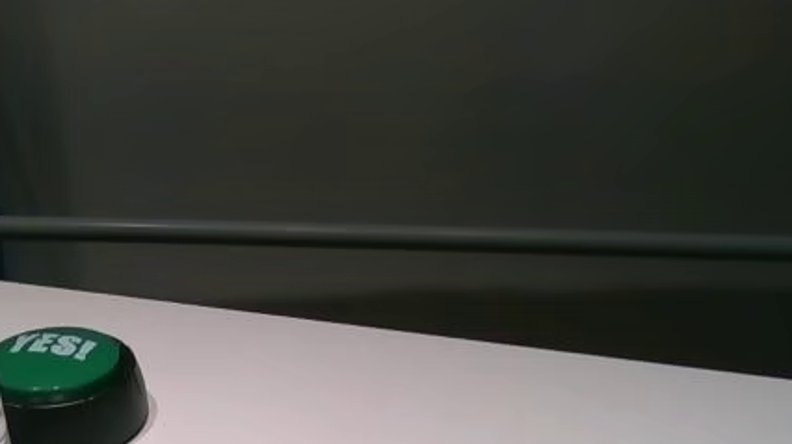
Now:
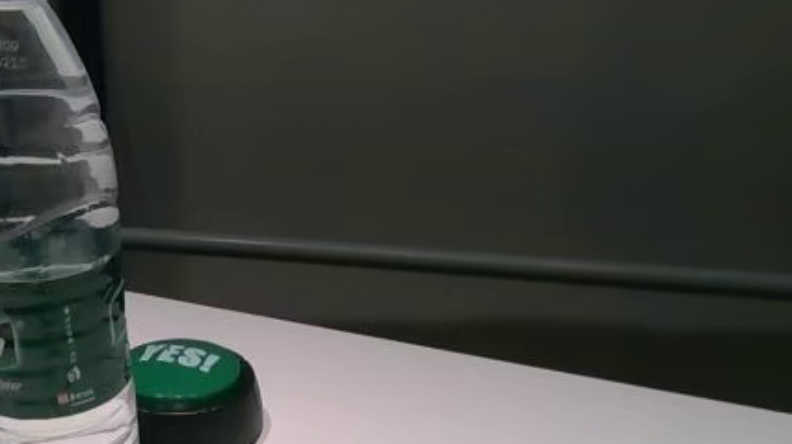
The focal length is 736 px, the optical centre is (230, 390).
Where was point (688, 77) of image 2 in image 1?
[552, 48]
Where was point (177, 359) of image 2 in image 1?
[50, 348]
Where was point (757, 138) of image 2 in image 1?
[617, 106]
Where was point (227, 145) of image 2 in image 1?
[109, 129]
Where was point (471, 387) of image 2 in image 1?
[359, 359]
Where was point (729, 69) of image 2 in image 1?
[588, 40]
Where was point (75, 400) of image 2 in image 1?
out of view
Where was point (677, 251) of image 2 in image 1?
[553, 218]
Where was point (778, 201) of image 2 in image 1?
[639, 166]
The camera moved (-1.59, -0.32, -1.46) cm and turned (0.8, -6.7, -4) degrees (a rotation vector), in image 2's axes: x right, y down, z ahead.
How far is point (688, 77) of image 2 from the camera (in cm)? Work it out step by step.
In image 1: (552, 48)
Lens distortion: small
Corrected for the turn = (552, 48) rotated by (-0.8, 6.7, 4) degrees = (683, 67)
Disparity in y = 67 - 77 = -10 px
Pixels from centre = 67 - 390 = -323 px
Depth = (focal length * move down - pixels from centre * move ahead) / disparity = (736 * (-0.32) - (-323) * (-1.46)) / (-10) = (-235.52 - 471.58) / (-10) = -707.1 / (-10) = 70.7 cm
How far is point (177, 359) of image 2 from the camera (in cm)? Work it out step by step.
In image 1: (50, 348)
Lens distortion: small
Corrected for the turn = (50, 348) rotated by (-0.8, 6.7, 4) degrees = (142, 350)
Disparity in x = 142 - 177 = -35 px
Pixels from centre = 142 - 230 = -88 px
Depth = (focal length * move right - pixels from centre * move ahead) / disparity = (736 * (-1.59) - (-88) * (-1.46)) / (-35) = (-1170.24 - 128.48) / (-35) = -1298.72 / (-35) = 37.1 cm
